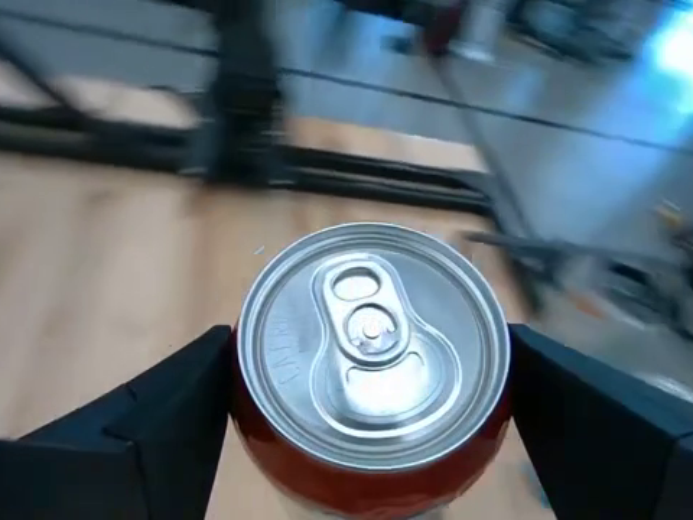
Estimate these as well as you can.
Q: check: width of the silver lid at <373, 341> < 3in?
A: yep
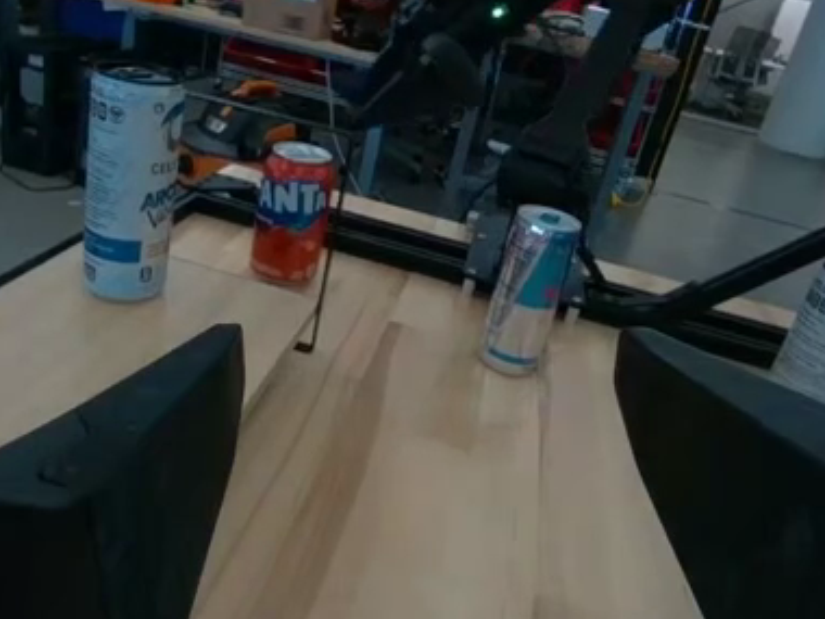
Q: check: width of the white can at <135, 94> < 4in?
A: yep
